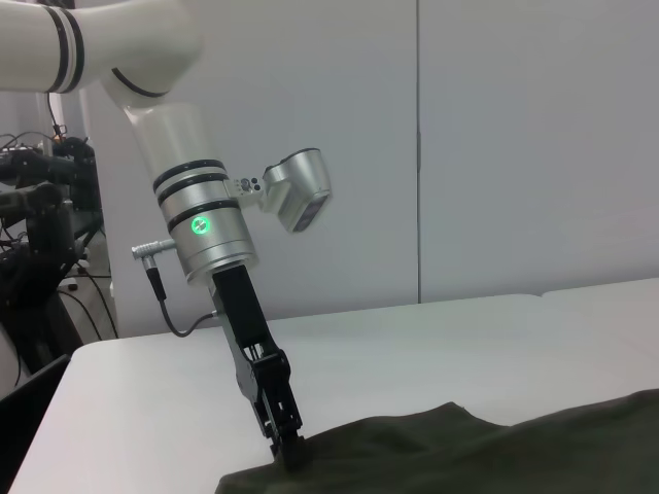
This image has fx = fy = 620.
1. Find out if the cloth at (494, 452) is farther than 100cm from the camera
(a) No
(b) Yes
a
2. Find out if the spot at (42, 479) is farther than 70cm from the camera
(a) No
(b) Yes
a
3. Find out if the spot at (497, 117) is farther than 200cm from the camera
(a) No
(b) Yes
a
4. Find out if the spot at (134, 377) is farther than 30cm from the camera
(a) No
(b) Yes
b
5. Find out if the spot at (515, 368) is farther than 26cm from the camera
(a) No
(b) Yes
b
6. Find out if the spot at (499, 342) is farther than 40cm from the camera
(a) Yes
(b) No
a
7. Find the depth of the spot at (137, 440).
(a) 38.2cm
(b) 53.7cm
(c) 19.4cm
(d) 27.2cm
b
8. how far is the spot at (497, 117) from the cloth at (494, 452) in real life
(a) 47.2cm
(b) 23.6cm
a
